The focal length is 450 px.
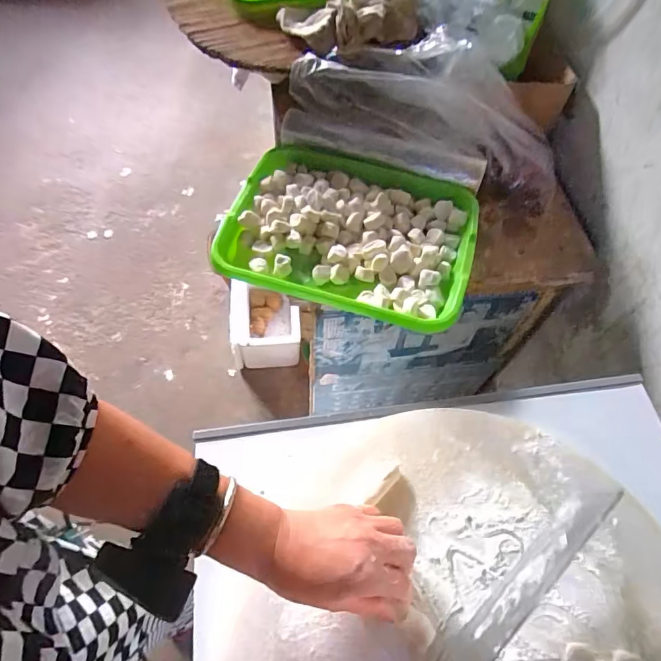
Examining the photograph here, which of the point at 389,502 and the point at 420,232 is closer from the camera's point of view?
the point at 389,502

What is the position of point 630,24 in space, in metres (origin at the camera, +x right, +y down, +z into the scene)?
(0.369, -0.376, 0.544)

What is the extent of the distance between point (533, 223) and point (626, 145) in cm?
14.9

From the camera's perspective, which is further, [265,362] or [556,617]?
[265,362]

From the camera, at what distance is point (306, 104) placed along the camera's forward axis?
641 millimetres

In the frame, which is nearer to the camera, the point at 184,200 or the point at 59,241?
the point at 59,241

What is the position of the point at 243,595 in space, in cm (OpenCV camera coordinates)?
(-7.8, 23.8, 40.6)

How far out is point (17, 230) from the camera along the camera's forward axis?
5.173 ft

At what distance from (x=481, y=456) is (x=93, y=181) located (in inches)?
73.15

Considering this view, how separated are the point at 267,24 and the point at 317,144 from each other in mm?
190

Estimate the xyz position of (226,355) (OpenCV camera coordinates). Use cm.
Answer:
(-32.9, 7.9, 142.8)

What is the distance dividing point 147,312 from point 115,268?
220 millimetres

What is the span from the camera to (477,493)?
1.494 ft

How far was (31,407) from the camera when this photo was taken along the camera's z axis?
270 mm

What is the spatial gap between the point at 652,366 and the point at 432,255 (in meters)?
0.34

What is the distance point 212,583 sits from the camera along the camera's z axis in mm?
408

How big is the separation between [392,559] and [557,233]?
1.611 ft

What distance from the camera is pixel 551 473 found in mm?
467

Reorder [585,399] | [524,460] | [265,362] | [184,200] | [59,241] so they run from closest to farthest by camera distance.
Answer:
1. [524,460]
2. [585,399]
3. [265,362]
4. [59,241]
5. [184,200]

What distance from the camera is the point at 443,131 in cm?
62.0

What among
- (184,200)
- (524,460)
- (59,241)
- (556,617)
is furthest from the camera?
(184,200)

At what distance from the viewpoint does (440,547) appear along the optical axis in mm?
432

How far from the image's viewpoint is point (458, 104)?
590 mm
